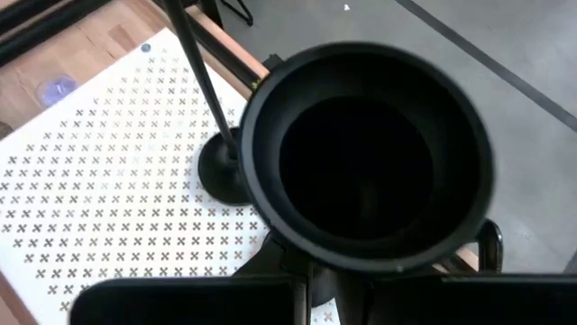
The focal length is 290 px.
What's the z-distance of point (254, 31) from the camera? Roughly 153.6 centimeters.
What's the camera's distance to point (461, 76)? I'd say 149.1 centimeters.
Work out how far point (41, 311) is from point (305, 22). Straight line: 163.1 centimeters.
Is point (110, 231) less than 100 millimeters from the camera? nope
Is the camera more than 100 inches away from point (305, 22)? nope
